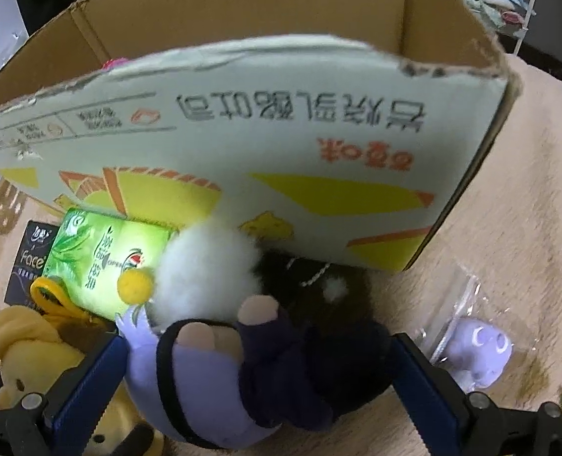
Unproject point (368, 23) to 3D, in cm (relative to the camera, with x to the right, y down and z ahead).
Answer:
(5.7, -12.7, 15.4)

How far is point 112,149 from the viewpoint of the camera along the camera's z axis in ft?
0.293

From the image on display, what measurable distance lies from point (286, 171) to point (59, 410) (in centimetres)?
9.3

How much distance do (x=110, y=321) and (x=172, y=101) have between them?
11.6 centimetres

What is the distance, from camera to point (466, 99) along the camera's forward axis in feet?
0.164

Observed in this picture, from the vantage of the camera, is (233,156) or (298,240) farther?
(298,240)

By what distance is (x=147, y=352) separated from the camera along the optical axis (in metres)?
0.094

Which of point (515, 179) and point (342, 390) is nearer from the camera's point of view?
point (342, 390)

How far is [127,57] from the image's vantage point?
20.4 centimetres

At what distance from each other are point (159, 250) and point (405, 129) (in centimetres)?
11.6

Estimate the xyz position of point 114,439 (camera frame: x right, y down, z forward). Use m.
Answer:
(-0.079, 0.101, 0.105)

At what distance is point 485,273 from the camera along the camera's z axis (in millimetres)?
139

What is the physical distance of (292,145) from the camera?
7.6 cm

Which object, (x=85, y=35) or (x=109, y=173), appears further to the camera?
(x=85, y=35)

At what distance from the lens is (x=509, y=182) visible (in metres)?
0.159

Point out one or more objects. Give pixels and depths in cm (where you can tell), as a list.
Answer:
- open-topped printed carton (257,127): 7.2 cm
- clear bag (479,350)
- purple-and-navy plush doll (257,374): 8.8 cm
- beige fleece blanket (529,196)

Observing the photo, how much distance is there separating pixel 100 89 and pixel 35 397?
0.288 feet

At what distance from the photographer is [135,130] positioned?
78 mm
